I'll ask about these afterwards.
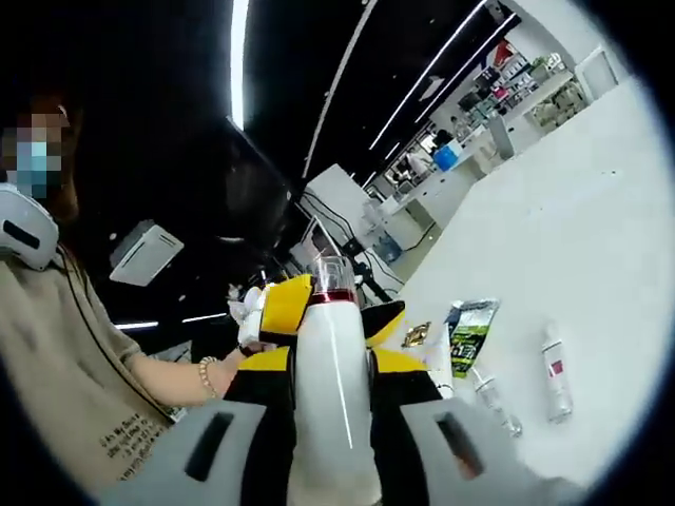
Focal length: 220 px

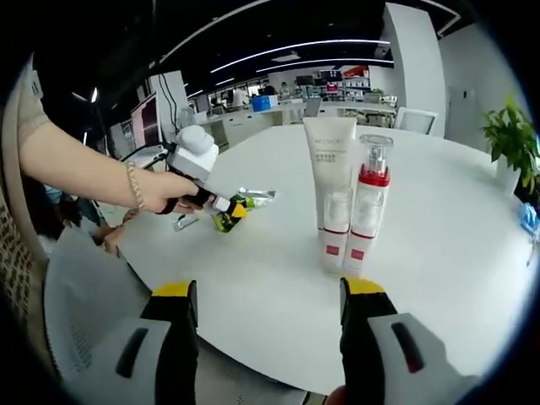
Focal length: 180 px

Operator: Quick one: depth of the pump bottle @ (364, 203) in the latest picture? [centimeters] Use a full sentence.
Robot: Measured from the camera, the pump bottle @ (364, 203) in the latest picture is 15.1 centimeters away.
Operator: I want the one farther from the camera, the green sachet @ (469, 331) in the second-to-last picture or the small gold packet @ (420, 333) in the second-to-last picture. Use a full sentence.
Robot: Comparing how far the green sachet @ (469, 331) in the second-to-last picture and the small gold packet @ (420, 333) in the second-to-last picture are from the camera, the farther is the small gold packet.
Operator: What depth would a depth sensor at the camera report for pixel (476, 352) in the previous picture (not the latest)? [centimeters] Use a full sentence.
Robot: The scene depth at pixel (476, 352) in the previous picture (not the latest) is 25.1 centimeters.
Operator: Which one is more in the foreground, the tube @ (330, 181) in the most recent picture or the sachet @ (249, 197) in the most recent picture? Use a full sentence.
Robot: Comparing the tube @ (330, 181) in the most recent picture with the sachet @ (249, 197) in the most recent picture, the nearer to the camera is the tube.
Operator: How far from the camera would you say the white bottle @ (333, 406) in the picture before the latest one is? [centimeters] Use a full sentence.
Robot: Looking through the camera, the white bottle @ (333, 406) in the picture before the latest one is about 8.1 centimeters away.
